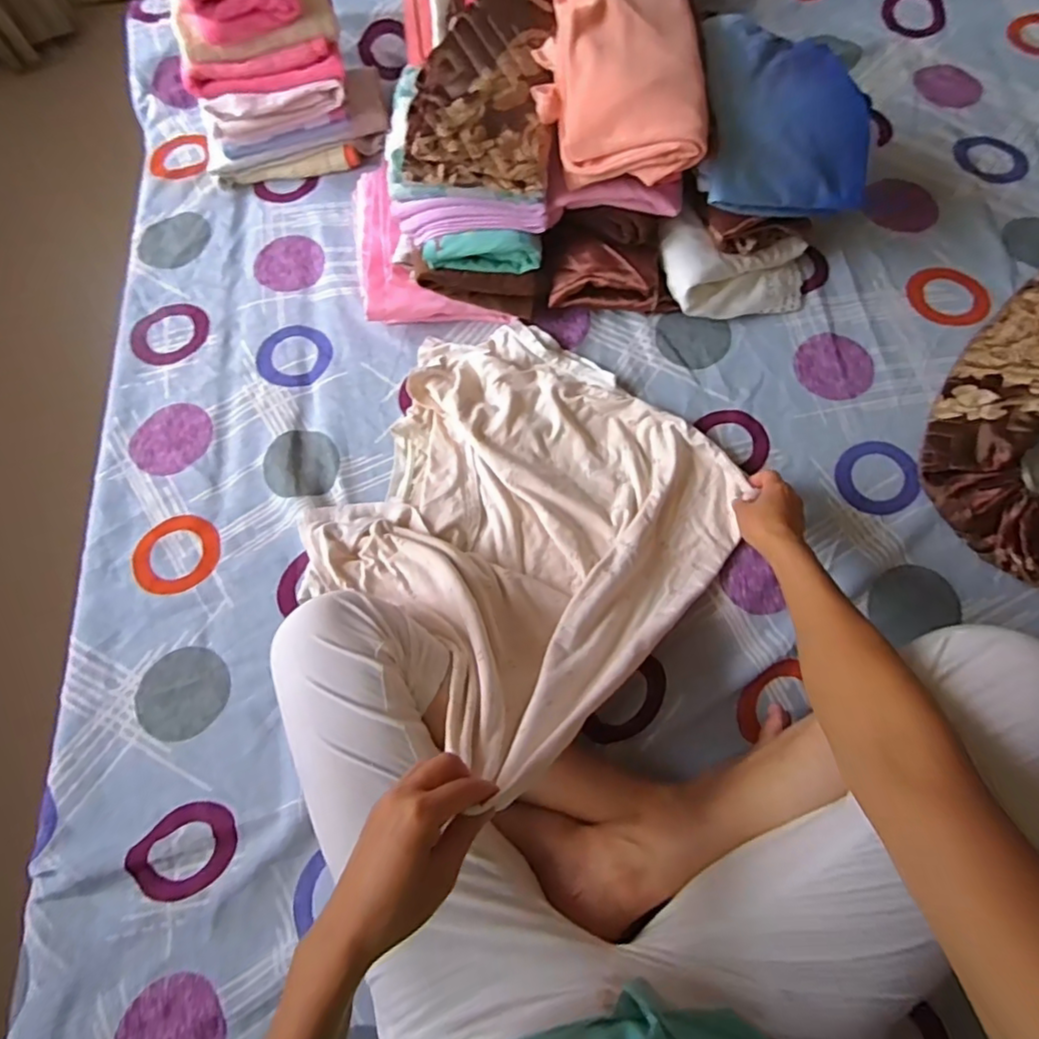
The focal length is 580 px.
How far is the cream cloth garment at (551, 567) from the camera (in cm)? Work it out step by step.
Edge pixels: (715, 443), (446, 752)
Real span ≈ 40.8 cm
Apparent span = √((715 - 446)² + (752 - 443)²) = 410 px
Distance = focal length × real span / apparent span = 580 × 40.8 / 410 = 57.7 cm
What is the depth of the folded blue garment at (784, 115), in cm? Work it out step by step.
Edge pixels: (746, 16), (746, 215)
Real span ≈ 21.4 cm
Apparent span = 215 - 16 = 199 px
Distance = focal length × real span / apparent span = 580 × 21.4 / 199 = 62.4 cm
